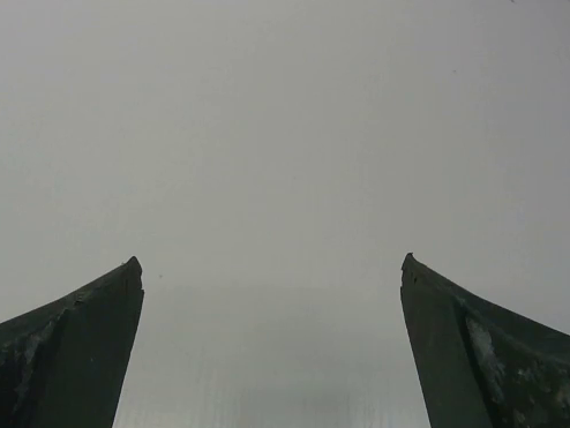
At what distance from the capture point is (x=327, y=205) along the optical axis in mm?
306

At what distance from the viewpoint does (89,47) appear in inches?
15.77

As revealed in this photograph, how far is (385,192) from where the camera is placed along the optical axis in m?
0.314

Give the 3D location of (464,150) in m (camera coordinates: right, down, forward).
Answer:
(0.135, -0.048, 0.339)

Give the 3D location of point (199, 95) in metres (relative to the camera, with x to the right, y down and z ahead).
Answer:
(-0.070, -0.096, 0.368)

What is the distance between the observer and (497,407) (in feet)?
0.268

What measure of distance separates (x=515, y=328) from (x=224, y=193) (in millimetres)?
240

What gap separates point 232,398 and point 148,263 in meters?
0.097

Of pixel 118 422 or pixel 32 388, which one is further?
pixel 118 422

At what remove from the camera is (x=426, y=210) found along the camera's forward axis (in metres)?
0.306

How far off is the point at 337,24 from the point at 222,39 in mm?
111

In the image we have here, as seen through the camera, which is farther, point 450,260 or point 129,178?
point 129,178

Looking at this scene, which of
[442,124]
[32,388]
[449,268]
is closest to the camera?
[32,388]

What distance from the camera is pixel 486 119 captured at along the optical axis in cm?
36.0

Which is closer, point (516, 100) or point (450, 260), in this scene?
point (450, 260)

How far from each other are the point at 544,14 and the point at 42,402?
532mm

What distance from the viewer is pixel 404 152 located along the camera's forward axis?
0.337 meters

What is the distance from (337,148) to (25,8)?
13.35 inches

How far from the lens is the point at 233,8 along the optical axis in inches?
17.38

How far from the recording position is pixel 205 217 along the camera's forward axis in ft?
0.980

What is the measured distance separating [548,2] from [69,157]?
48.5cm

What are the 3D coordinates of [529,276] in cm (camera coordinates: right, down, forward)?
(15.2, 3.9, 27.9)

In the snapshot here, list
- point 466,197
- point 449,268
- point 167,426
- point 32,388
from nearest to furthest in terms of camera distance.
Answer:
point 32,388 → point 167,426 → point 449,268 → point 466,197
